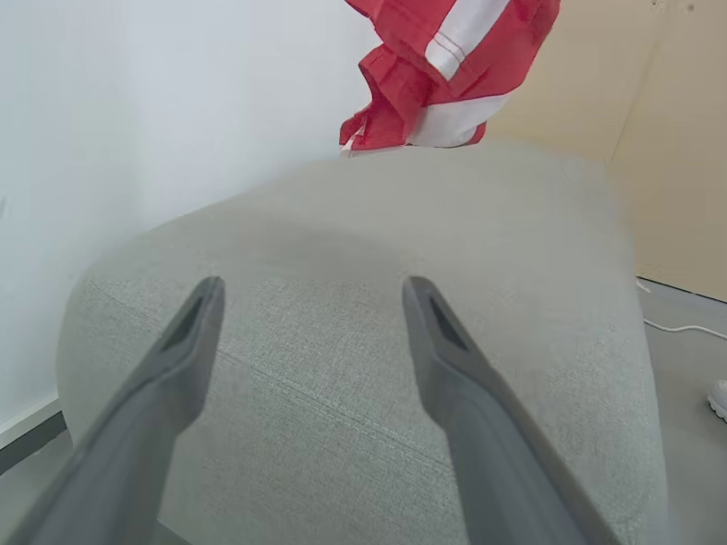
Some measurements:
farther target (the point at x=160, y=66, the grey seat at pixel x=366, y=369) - the point at x=160, y=66
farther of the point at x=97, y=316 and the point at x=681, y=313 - the point at x=681, y=313
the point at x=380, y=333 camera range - 37.8 cm
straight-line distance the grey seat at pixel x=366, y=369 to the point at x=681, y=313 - 134.5 cm
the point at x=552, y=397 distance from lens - 35.1 cm
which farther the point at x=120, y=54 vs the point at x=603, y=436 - the point at x=120, y=54
